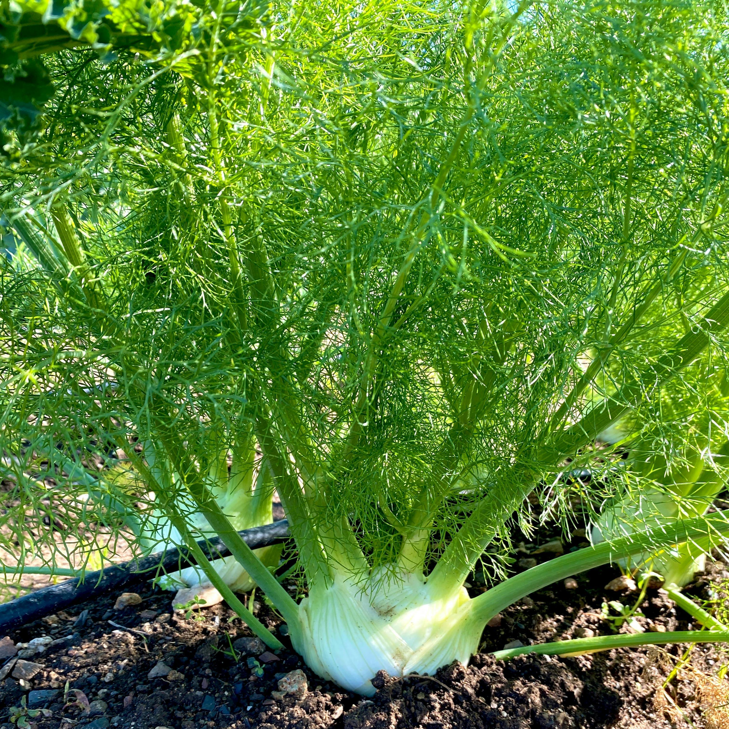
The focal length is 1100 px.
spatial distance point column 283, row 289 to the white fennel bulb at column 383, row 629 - 0.229 m.
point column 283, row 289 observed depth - 0.622 m.
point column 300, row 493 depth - 0.686 m.
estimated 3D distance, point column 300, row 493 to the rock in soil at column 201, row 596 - 0.134 m.
